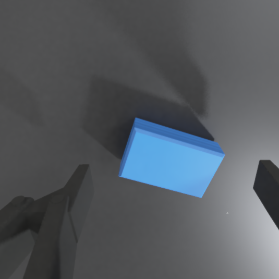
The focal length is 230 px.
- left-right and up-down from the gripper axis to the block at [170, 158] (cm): left: 0.2 / up: 0.7
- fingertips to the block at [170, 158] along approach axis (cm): 0.6
